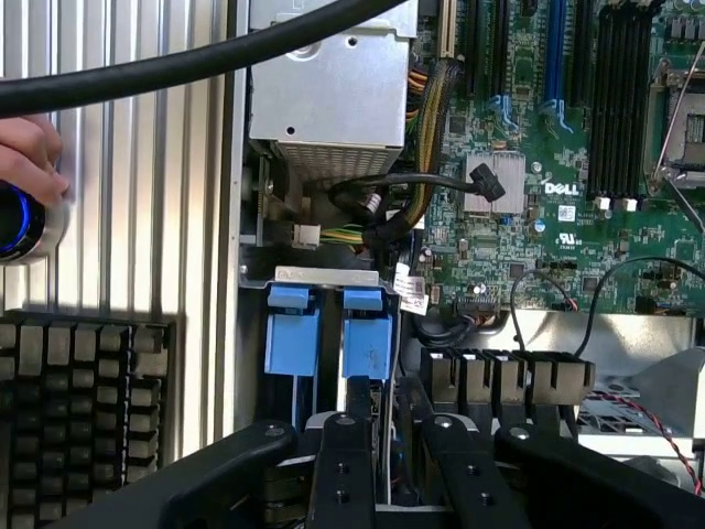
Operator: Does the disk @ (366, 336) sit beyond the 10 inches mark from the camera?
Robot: nope
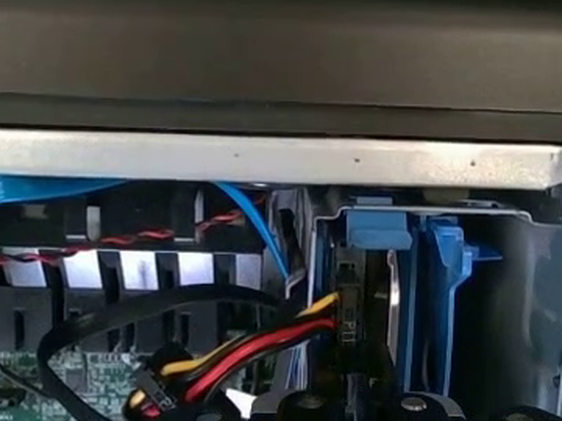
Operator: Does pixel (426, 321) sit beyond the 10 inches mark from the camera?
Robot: nope
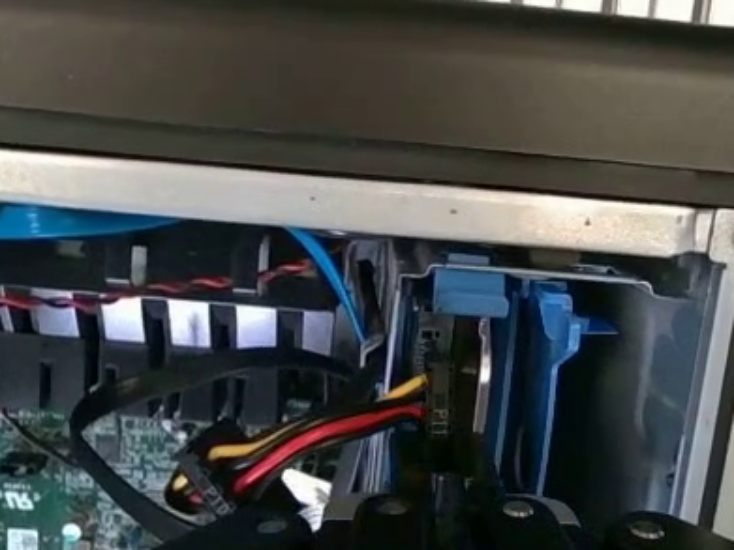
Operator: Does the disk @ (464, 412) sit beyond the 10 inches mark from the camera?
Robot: nope
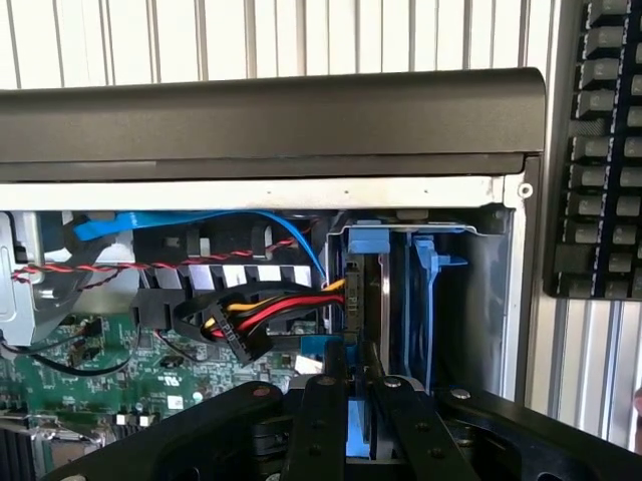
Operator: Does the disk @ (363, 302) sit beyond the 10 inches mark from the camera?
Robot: nope
